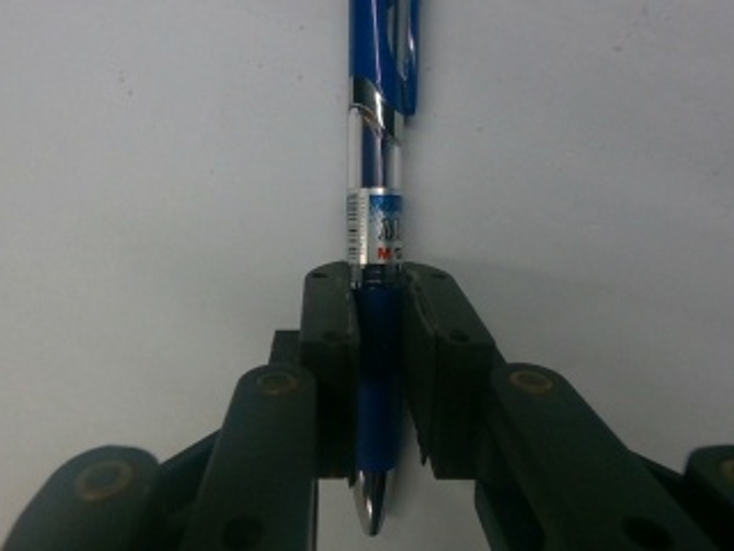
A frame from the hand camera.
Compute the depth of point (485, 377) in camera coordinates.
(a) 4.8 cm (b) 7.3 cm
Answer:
(b) 7.3 cm
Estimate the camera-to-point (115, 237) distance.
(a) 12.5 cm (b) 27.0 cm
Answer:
(a) 12.5 cm
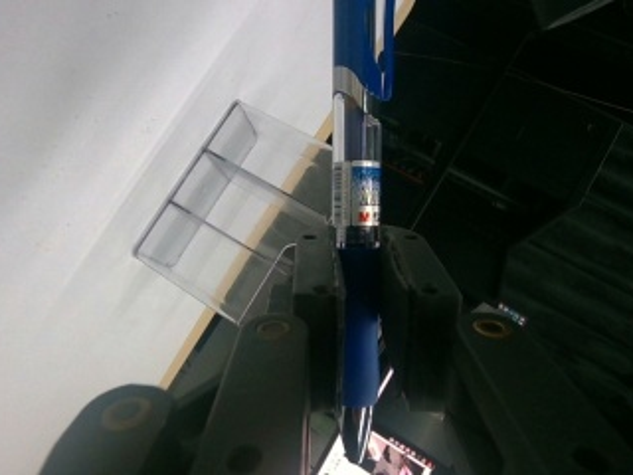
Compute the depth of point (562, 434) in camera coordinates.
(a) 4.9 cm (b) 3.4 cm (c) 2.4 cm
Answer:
(a) 4.9 cm
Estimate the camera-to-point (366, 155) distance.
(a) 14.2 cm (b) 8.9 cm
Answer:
(b) 8.9 cm
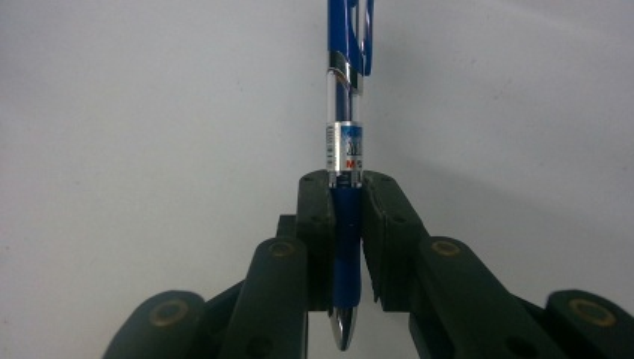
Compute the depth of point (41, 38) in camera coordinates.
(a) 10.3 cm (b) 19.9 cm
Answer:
(b) 19.9 cm
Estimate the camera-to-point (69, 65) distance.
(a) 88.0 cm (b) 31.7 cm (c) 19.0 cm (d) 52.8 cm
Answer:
(c) 19.0 cm
